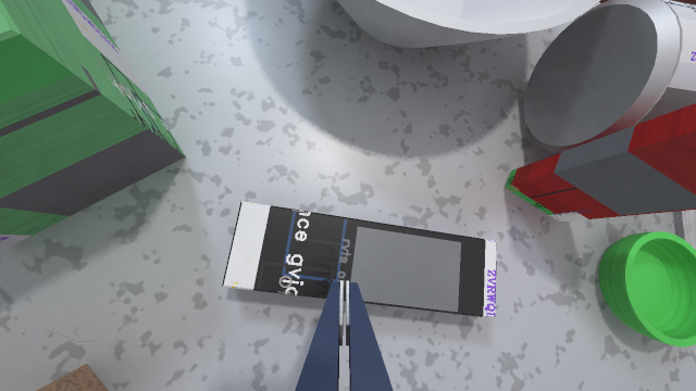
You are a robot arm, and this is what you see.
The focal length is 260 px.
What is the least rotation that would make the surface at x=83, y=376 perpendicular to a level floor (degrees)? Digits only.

0

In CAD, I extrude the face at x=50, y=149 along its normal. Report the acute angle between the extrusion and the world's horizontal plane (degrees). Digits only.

0

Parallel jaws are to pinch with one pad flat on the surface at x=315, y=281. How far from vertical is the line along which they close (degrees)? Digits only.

0

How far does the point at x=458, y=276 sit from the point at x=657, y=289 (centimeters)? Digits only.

14.2

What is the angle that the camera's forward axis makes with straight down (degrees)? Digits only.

14

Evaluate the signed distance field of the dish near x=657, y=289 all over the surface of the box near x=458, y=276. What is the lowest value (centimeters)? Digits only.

7.7

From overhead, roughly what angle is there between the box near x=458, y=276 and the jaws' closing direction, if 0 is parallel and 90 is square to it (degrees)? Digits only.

8

